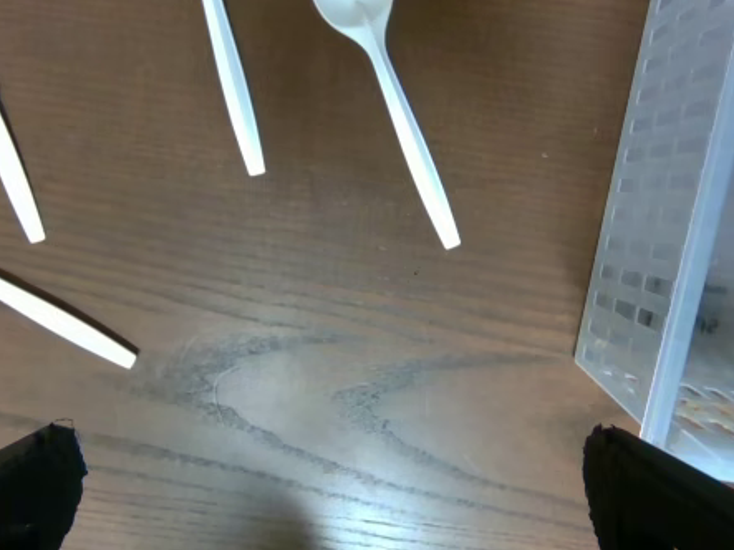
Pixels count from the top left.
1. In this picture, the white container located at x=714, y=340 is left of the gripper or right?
right
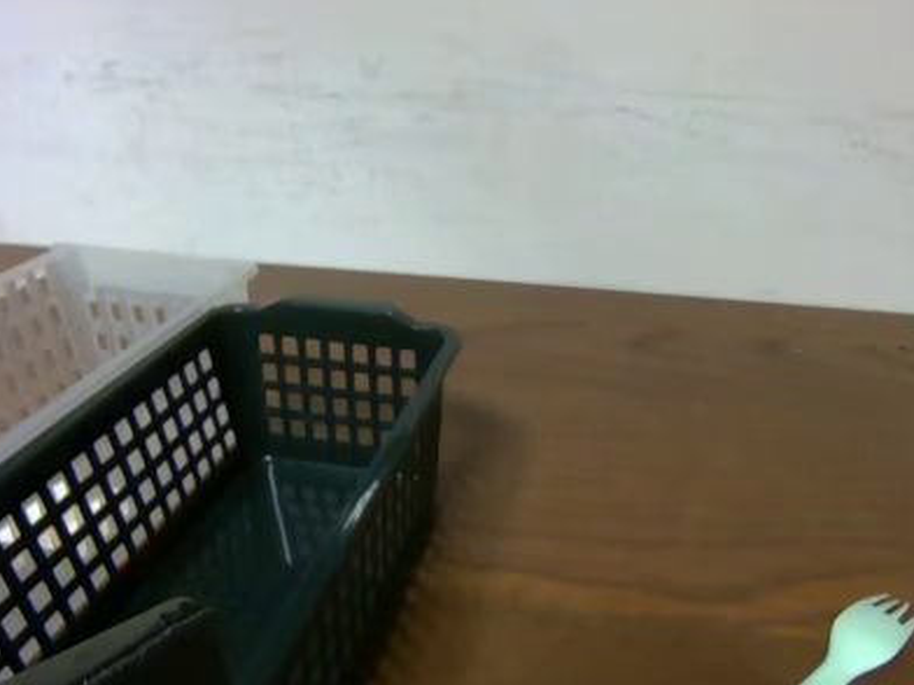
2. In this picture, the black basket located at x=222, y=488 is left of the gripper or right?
left
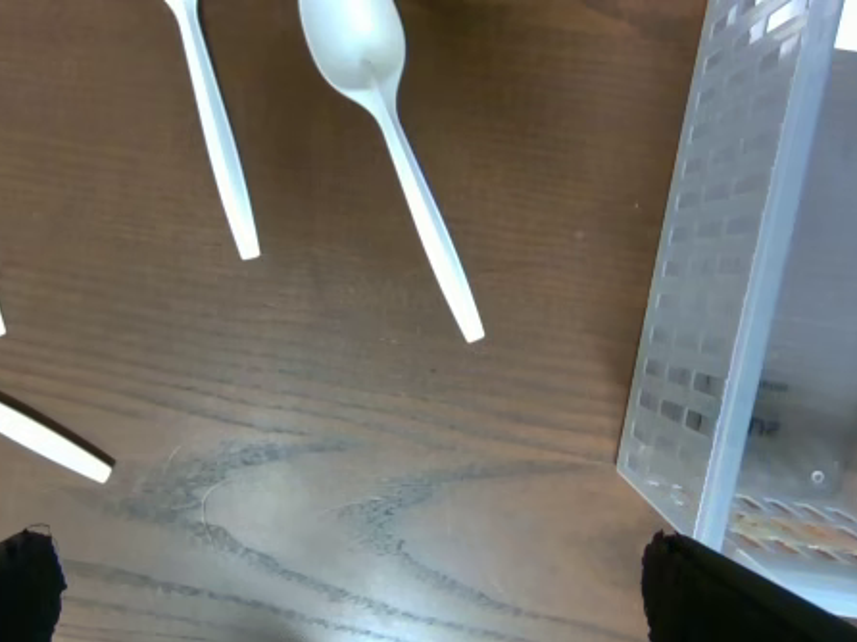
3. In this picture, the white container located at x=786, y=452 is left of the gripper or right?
right
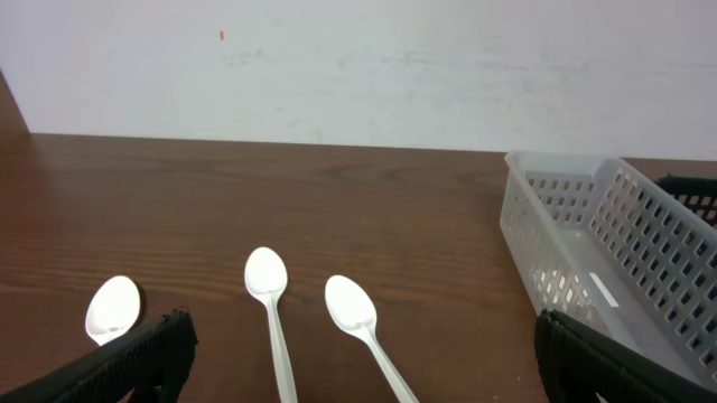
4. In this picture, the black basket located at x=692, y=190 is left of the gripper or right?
right
